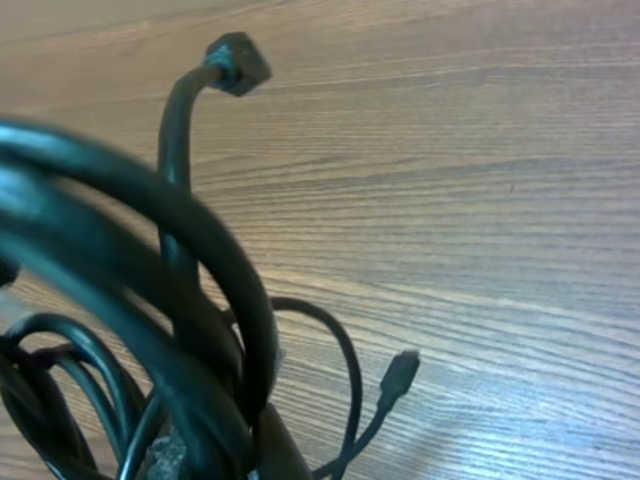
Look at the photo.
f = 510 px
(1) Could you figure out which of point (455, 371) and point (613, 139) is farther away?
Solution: Point (613, 139) is further.
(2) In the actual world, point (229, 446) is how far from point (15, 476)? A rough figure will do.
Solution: About 43 cm, straight-line.
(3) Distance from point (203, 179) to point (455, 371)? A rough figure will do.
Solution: About 30 cm apart.
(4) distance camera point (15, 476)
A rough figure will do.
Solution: Roughly 39 cm from the viewpoint.
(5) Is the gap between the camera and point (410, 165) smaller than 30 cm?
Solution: no
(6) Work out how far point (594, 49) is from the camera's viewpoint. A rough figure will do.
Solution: The camera is 46 cm from point (594, 49).
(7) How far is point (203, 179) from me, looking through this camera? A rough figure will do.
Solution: 51 cm from the camera.
